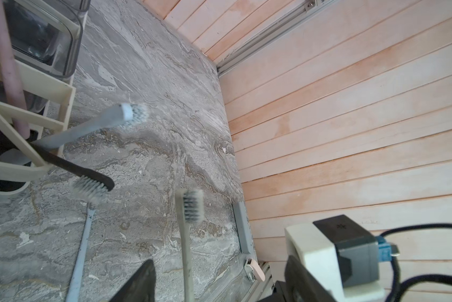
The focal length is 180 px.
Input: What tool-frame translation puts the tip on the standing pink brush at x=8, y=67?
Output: left by 0.146 m, up by 0.087 m, forward by 0.076 m
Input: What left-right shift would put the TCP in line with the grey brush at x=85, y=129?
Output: left by 0.084 m
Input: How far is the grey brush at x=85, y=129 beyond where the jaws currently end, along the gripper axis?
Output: 0.046 m
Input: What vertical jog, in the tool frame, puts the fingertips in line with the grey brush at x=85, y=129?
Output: up by 0.055 m
